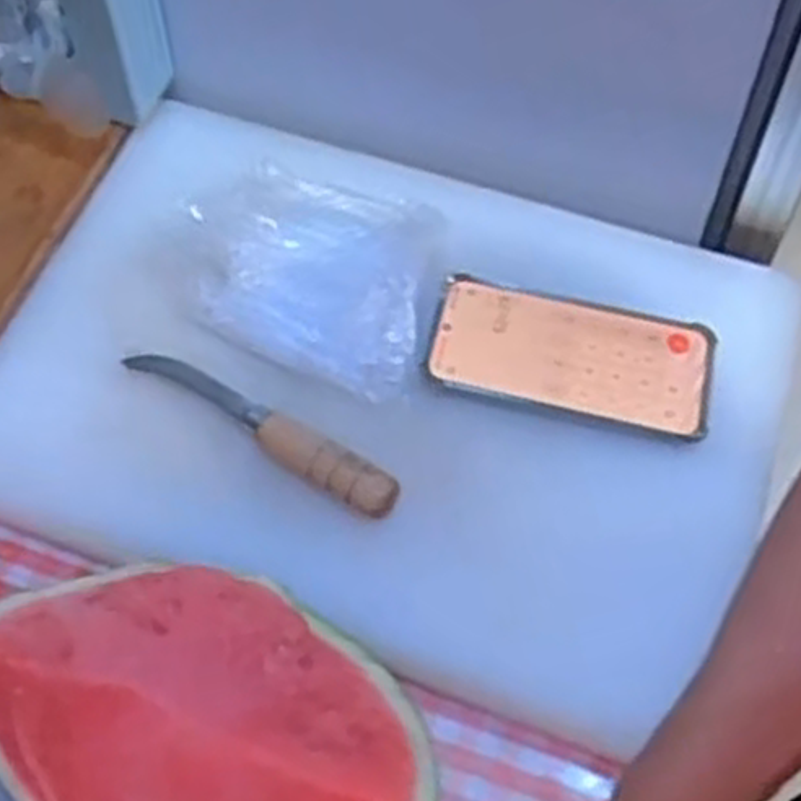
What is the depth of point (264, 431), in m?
0.667
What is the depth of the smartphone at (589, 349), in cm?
69.6
